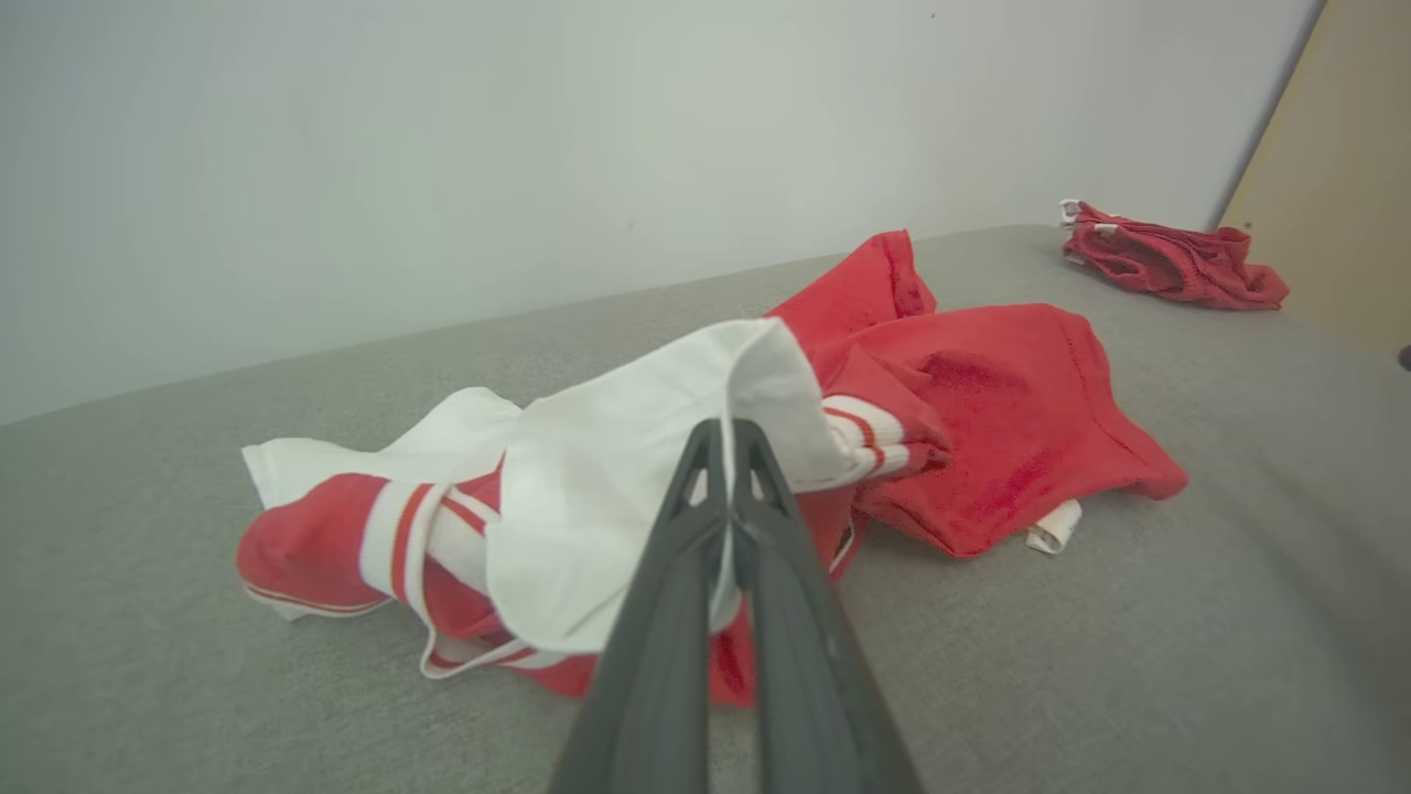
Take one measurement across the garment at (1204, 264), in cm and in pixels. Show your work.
Actual span ≈ 17.6 cm
Edges: (1068, 240), (1280, 278)
Span in the image = √((1280 - 1068)² + (278 - 240)²) = 215 px
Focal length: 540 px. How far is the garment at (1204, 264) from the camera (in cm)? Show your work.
Depth = focal length × actual span / span in the image = 540 × 17.6 / 215 = 44.2 cm
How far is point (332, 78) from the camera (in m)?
0.429
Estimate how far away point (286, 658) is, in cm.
18.6
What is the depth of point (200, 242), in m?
0.444
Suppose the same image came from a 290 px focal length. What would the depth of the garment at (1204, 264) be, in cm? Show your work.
Depth = focal length × actual span / span in the image = 290 × 17.6 / 215 = 23.7 cm
